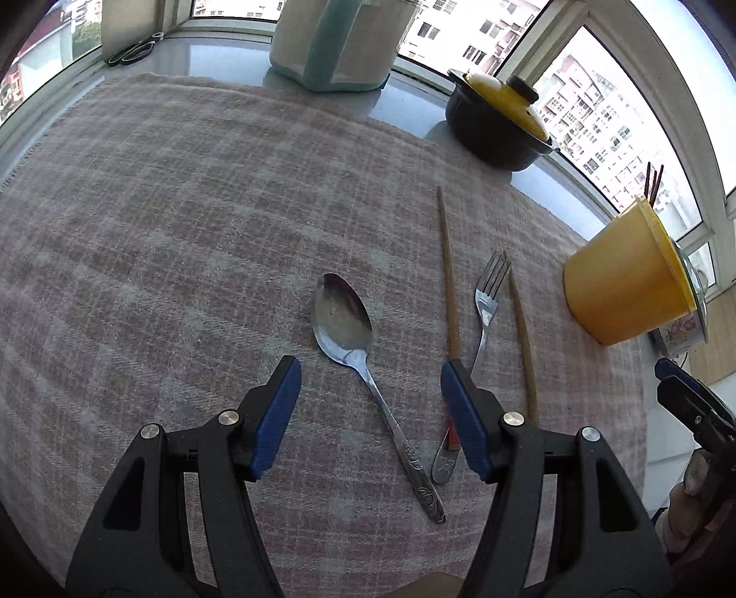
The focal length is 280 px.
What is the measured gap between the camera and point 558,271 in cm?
27.9

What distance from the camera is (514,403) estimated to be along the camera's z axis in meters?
0.18

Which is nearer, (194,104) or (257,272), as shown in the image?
(257,272)

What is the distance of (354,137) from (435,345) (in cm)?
20.2

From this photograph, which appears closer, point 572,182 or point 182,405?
point 182,405

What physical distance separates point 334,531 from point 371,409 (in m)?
0.07

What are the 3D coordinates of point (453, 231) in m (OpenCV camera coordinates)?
(0.072, -0.050, 0.232)

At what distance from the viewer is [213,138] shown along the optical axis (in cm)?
18.8

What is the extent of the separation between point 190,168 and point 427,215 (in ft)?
0.64

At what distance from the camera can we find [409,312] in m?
0.18

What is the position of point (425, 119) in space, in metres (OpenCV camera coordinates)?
(0.076, -0.229, 0.326)

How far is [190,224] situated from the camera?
0.498ft

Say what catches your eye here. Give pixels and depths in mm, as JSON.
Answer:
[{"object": "spoon", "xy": [364, 364], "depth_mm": 154}, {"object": "chopstick", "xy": [447, 276], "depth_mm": 205}, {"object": "fork", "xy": [485, 313], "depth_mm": 204}, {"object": "checked cloth", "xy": [184, 230], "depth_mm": 149}]

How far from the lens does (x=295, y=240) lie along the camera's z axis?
0.571ft

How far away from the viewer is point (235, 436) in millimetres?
66

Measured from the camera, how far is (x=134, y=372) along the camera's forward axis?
10.5 centimetres

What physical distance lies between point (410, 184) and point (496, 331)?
0.478 feet
